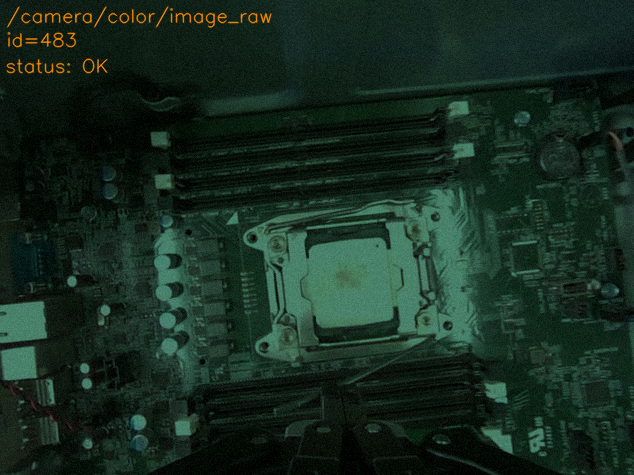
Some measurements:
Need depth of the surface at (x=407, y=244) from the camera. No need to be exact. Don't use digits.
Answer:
Nineteen centimetres
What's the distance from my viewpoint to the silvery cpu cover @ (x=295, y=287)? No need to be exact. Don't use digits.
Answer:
Nineteen centimetres
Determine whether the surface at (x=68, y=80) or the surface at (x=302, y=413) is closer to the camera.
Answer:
The surface at (x=68, y=80)
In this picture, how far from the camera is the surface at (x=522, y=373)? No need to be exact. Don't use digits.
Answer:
Twenty centimetres
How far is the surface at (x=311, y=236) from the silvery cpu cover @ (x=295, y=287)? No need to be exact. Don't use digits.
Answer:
Three centimetres
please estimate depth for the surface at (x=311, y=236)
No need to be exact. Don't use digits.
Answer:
Twenty centimetres
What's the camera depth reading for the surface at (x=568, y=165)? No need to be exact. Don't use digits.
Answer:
Twenty centimetres
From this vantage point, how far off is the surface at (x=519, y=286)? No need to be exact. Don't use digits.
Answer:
Twenty centimetres
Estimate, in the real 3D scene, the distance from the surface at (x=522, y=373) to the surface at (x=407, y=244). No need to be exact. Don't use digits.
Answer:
Nine centimetres
